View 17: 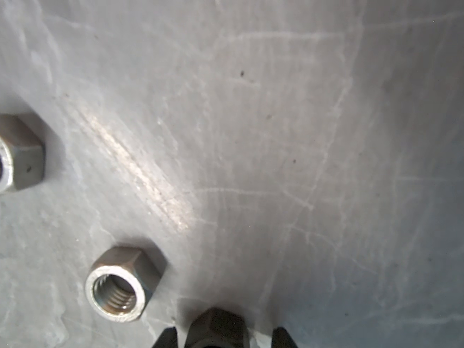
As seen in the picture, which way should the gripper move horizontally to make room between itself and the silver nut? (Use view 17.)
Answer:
right
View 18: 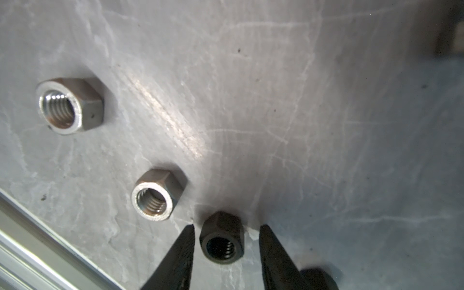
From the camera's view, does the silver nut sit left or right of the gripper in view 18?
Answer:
left
